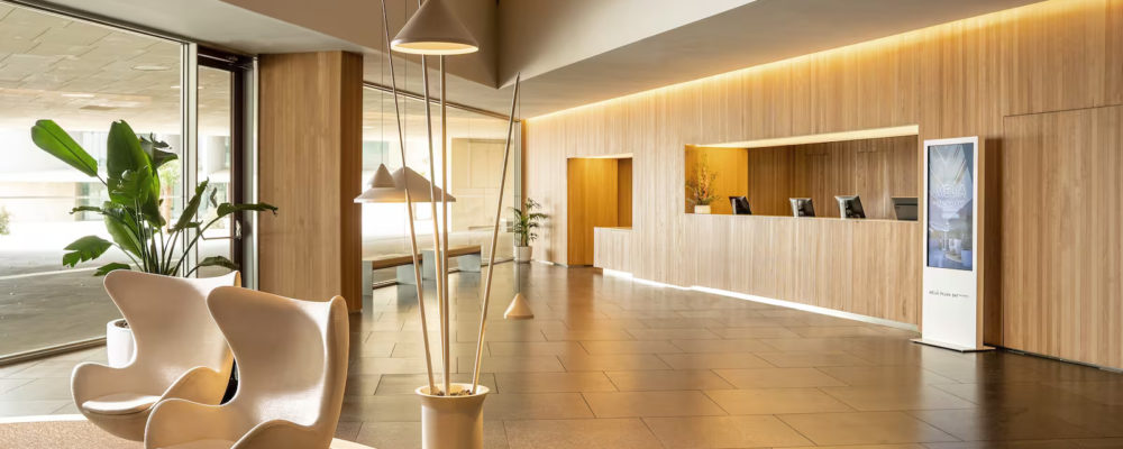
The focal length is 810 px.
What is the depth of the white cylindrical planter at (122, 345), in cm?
480.5
